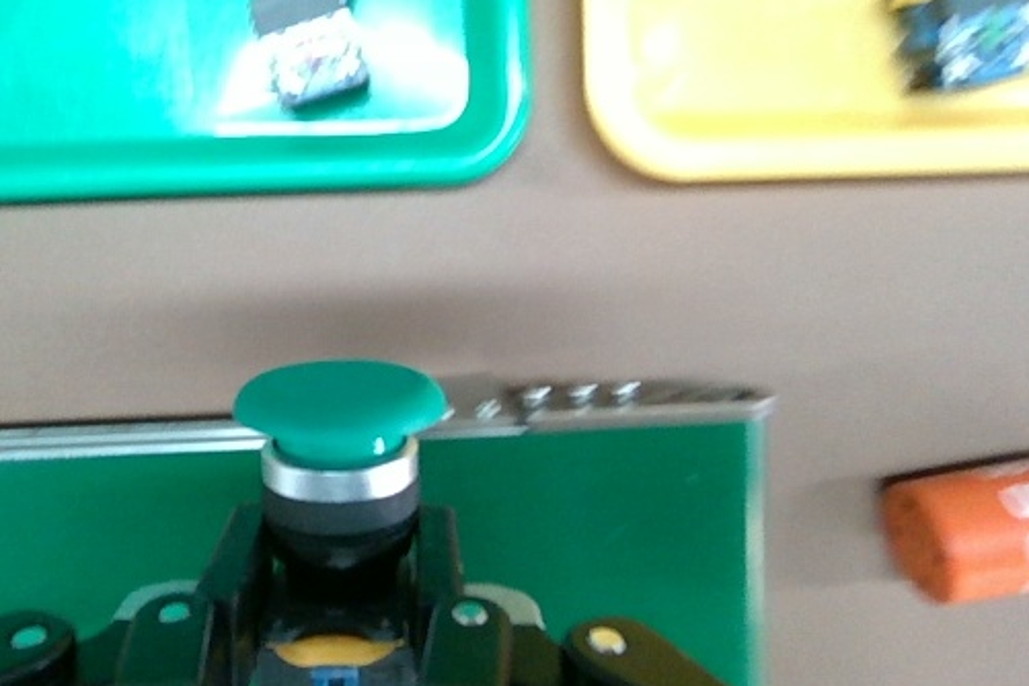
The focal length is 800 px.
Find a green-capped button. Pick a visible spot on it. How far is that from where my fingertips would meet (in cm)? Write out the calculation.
Where the fingertips would meet: at (347, 556), depth ≈ 16.4 cm
Green-capped button: at (337, 411), depth ≈ 14.8 cm
Ahead = object depth - fingertip depth = 14.8 - 16.4 = -1.6 cm
Right of the fingertips ≈ -0.1 cm
Down from the fingertips ≈ -3.3 cm
Distance = sqrt(ahead^2 + right^2 + down^2) = sqrt((-1.6)^2 + (-0.1)^2 + (-3.3)^2) = 3.7 cm
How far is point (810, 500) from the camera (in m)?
0.32
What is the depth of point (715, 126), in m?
0.30
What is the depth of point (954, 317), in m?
0.32
